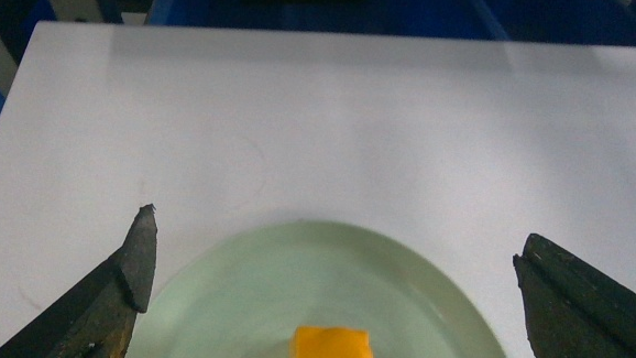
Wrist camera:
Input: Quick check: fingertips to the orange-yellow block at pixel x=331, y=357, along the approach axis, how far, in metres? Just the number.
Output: 0.030
